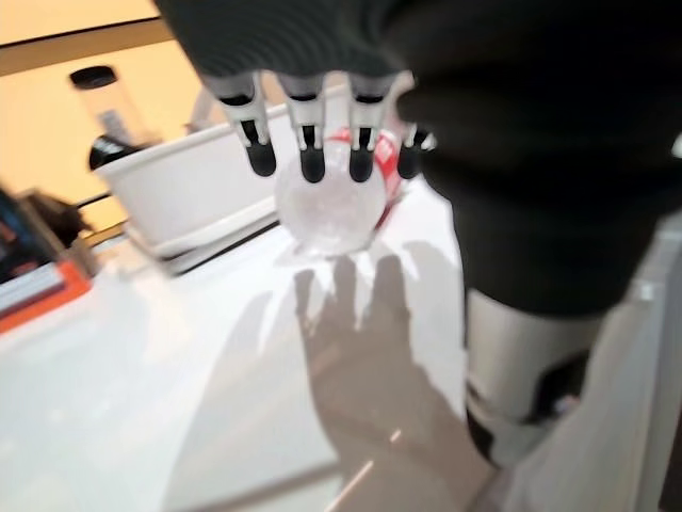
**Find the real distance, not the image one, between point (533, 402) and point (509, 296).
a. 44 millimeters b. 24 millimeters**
b.

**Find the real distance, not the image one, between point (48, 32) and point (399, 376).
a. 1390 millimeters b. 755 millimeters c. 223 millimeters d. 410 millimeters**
b.

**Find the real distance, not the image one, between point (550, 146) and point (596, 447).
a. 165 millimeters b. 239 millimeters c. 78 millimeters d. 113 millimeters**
d.

